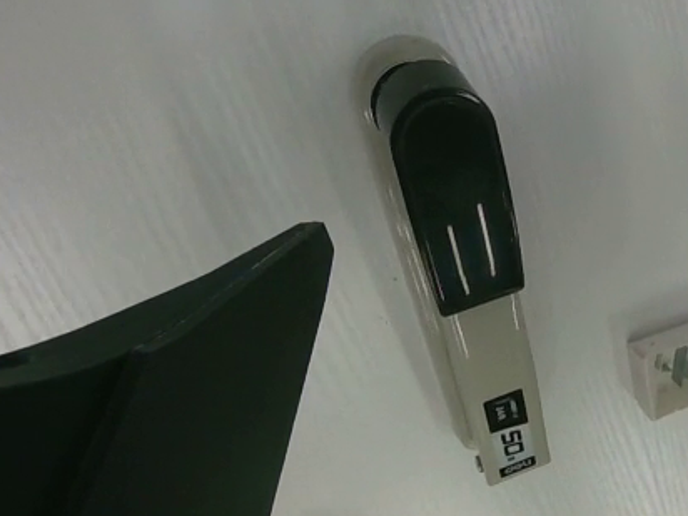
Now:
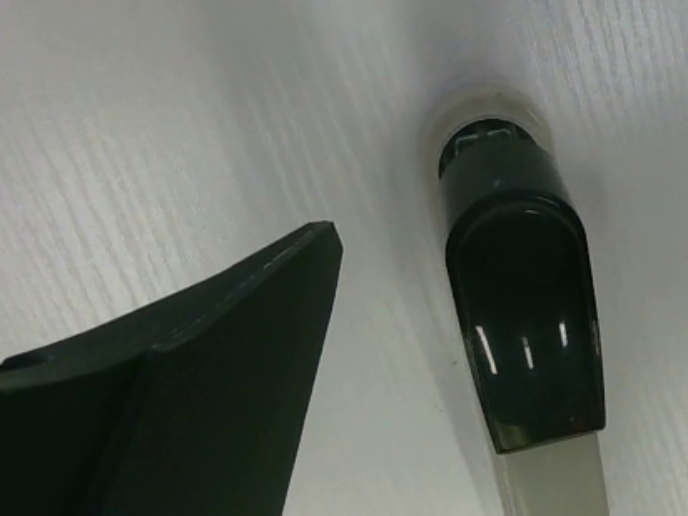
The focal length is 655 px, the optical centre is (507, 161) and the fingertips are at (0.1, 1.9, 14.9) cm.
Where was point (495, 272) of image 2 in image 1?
[431, 154]
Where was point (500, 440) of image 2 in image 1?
[441, 297]
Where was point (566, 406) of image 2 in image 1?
[493, 268]
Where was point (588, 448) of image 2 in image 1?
[513, 308]
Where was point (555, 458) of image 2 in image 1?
[487, 318]
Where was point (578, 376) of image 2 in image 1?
[500, 242]
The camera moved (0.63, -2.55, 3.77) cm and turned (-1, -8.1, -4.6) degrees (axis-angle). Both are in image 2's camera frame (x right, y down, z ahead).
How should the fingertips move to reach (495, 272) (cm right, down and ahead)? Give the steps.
In image 1: (431, 154)
Lens distortion: small
Corrected for the turn = (431, 154) rotated by (1, 8.1, 4.6) degrees = (525, 140)
Shift in y = 140 - 272 = -132 px
Pixels from centre = 140 - 161 = -21 px
Depth = (focal length · move down - pixels from centre · move ahead) / shift = (655 · (-2.55) - (-21) · 3.77) / (-132) = (-1670.25 - (-79.17)) / (-132) = -1591.08 / (-132) = 12.1 cm
Right of the camera = (x - centre x) · depth / focal length = (495 - 507) · 12.1 / 655 = -0.2 cm
Down from the camera = (y - centre y) · depth / focal length = (272 - 161) · 12.1 / 655 = 2.1 cm
From the fingertips = (right, down, depth) - fingertips = (-0.2, 2.1, 12.1) - (0.1, 1.9, 14.9) = (-0.3, 0.2, -2.8) cm
Would closing now pinch that exact spot? no
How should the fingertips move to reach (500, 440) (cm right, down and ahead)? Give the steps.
In image 1: (441, 297)
Lens distortion: small
Corrected for the turn = (441, 297) rotated by (1, 8.1, 4.6) degrees = (524, 282)
Shift in y = 282 - 440 = -158 px
Pixels from centre = 282 - 161 = 121 px
Depth = (focal length · move down - pixels from centre · move ahead) / shift = (655 · (-2.55) - 121 · 3.77) / (-158) = (-1670.25 - 456.17) / (-158) = -2126.42 / (-158) = 13.5 cm
Right of the camera = (x - centre x) · depth / focal length = (500 - 507) · 13.5 / 655 = -0.1 cm
Down from the camera = (y - centre y) · depth / focal length = (440 - 161) · 13.5 / 655 = 5.8 cm
From the fingertips = (right, down, depth) - fingertips = (-0.1, 5.8, 13.5) - (0.1, 1.9, 14.9) = (-0.2, 3.9, -1.4) cm
Would closing now pinch that exact spot? maybe
